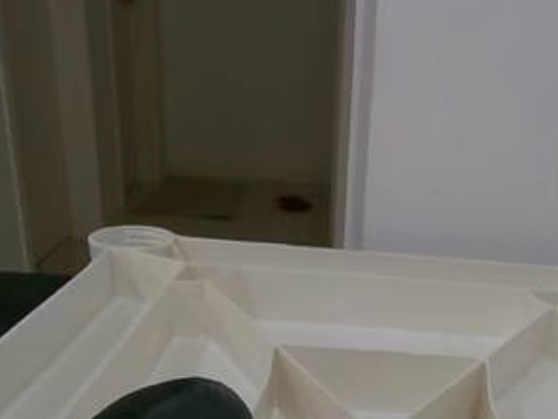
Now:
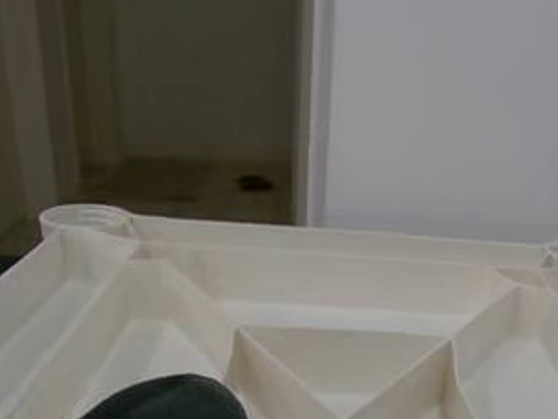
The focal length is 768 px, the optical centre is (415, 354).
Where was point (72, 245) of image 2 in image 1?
[119, 266]
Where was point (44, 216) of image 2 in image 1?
[92, 237]
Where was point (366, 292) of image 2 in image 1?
[401, 313]
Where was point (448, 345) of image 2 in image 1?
[482, 366]
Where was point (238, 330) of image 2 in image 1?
[278, 348]
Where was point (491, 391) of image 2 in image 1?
[524, 413]
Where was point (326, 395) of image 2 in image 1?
[362, 414]
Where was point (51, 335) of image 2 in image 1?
[98, 352]
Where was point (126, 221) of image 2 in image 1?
[171, 242]
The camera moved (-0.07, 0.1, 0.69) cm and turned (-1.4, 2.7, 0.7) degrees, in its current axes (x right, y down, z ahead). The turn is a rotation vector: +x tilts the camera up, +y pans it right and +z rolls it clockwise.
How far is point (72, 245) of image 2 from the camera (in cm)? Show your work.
Same point in image 1: (119, 266)
Lens distortion: small
With the camera's turn undone = (119, 266) rotated by (1.4, -2.7, -0.7) degrees = (74, 249)
Parallax in y = 249 - 245 = 4 px, too small to triangulate
Estimated depth ≈ 43.8 cm
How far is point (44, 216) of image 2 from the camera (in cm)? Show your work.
Same point in image 1: (92, 237)
Lens distortion: small
With the camera's turn undone = (92, 237) rotated by (1.4, -2.7, -0.7) degrees = (46, 219)
Parallax in y = 219 - 216 = 3 px, too small to triangulate
Estimated depth ≈ 46.2 cm
